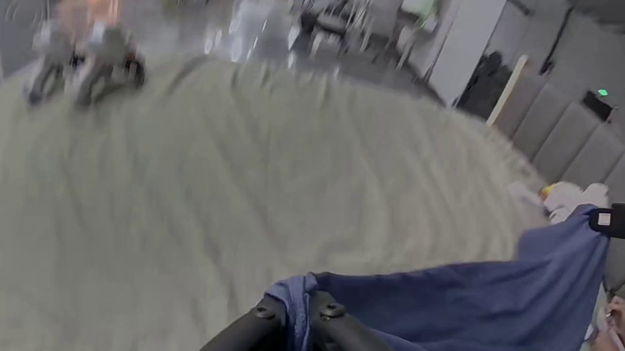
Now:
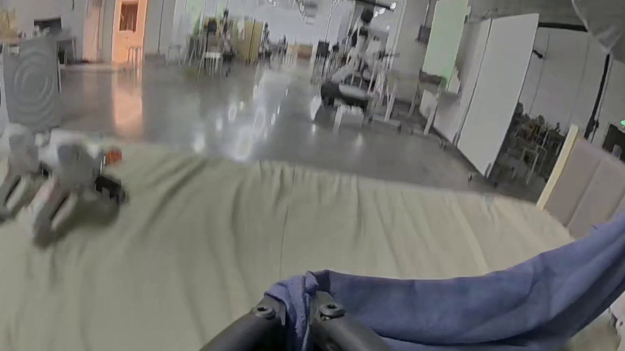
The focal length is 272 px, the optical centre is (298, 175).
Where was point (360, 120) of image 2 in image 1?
[336, 49]
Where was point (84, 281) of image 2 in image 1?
[126, 117]
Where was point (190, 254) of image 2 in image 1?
[205, 100]
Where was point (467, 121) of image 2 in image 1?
[440, 58]
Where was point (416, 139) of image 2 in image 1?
[390, 72]
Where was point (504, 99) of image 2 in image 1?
[475, 38]
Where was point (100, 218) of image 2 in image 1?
[130, 85]
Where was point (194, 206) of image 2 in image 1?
[203, 77]
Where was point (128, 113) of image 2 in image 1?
hidden
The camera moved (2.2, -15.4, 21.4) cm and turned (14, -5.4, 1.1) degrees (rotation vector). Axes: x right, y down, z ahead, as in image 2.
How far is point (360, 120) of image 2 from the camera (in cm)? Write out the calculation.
Same point in image 1: (336, 49)
Lens distortion: too large to triangulate
Depth by eye ≈ 321.7 cm
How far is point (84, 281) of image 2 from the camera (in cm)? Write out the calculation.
Same point in image 1: (126, 117)
Lens distortion: too large to triangulate
Depth by eye ≈ 31.3 cm
